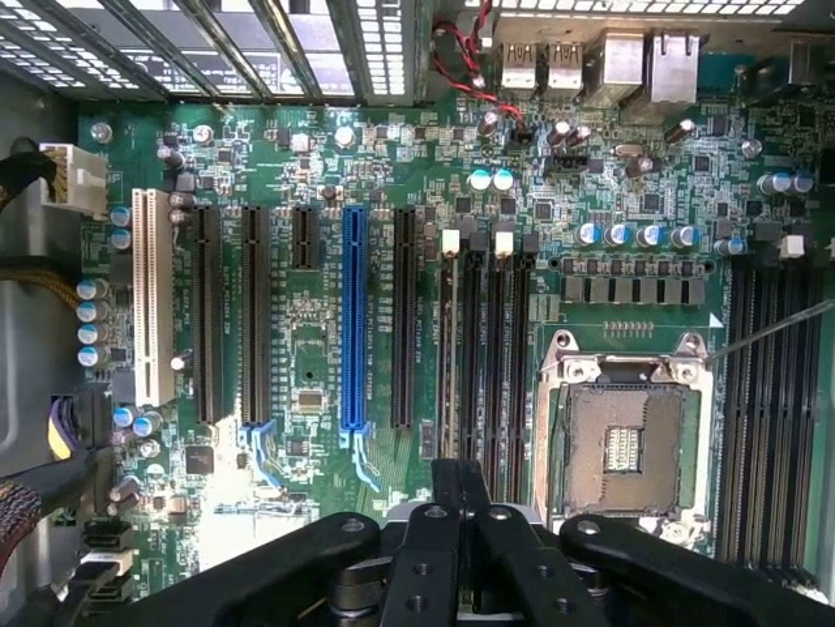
How far should the jaws open to grab the square processor socket in m? Leave out the unit.
Answer:
0.049
In this picture, how far from the camera is the square processor socket in m? Leave out the unit.
Answer:
0.219
